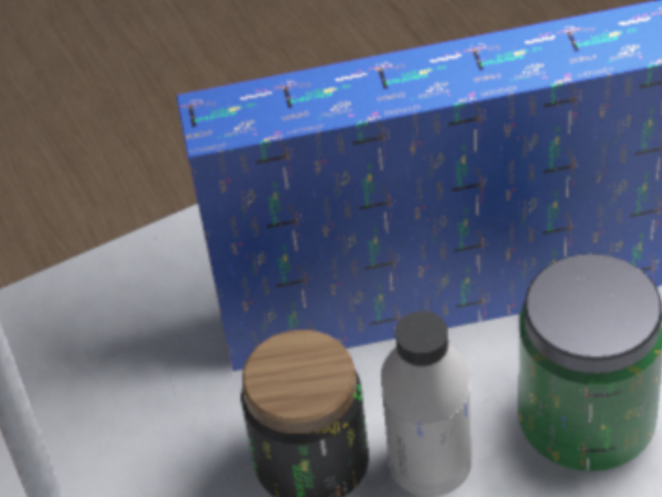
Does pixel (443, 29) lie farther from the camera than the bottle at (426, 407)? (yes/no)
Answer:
Yes
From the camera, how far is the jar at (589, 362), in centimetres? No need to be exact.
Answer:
97cm
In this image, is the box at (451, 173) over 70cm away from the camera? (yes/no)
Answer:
Yes
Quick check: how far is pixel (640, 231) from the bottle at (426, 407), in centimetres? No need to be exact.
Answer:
21cm
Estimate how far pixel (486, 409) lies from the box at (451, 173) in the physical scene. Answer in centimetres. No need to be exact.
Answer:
16cm
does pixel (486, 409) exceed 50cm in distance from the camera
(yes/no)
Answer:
Yes
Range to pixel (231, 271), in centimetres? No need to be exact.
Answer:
105cm
